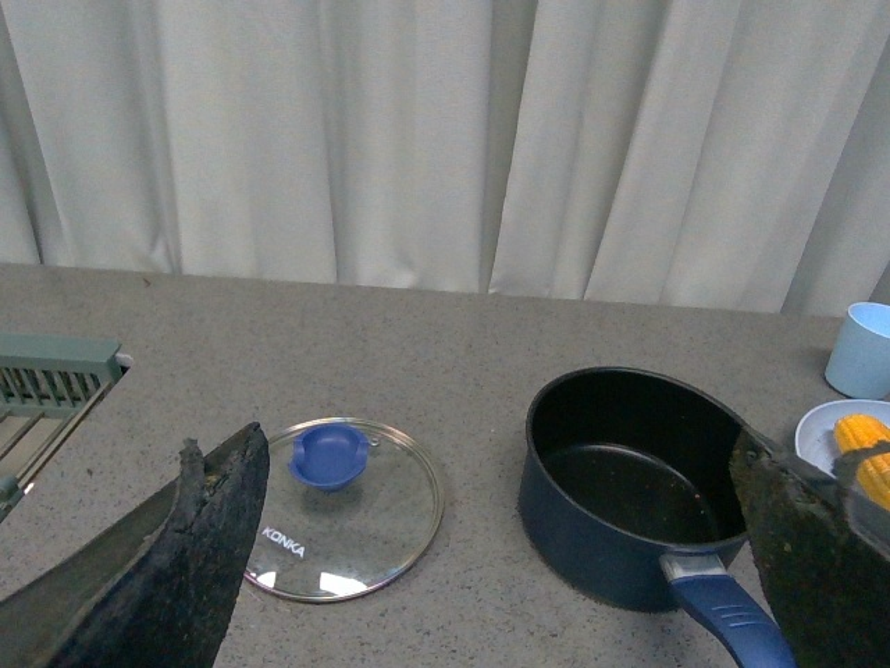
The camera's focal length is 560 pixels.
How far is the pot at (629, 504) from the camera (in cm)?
40.9
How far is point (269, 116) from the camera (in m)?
0.604
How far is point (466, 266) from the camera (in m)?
0.697
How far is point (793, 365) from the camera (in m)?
0.634
